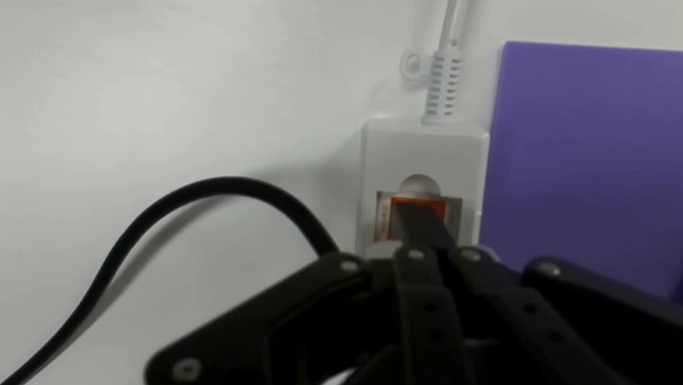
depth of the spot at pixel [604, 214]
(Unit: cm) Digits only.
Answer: 23.0
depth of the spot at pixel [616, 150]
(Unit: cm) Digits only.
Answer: 22.4
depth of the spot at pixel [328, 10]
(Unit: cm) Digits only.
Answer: 21.0
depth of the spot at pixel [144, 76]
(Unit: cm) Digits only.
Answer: 21.5
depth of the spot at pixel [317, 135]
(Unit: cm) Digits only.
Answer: 22.2
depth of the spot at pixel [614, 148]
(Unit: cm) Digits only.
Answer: 22.3
